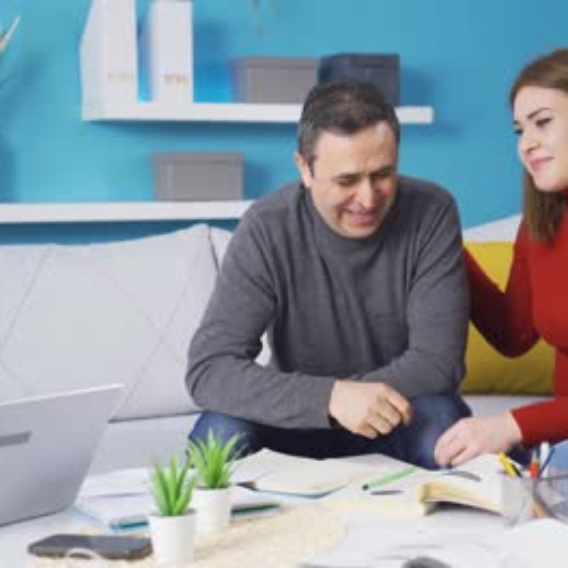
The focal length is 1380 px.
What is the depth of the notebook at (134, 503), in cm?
176.3
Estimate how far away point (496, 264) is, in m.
3.20
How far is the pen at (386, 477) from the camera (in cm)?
180.7
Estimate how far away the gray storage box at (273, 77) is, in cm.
407.8
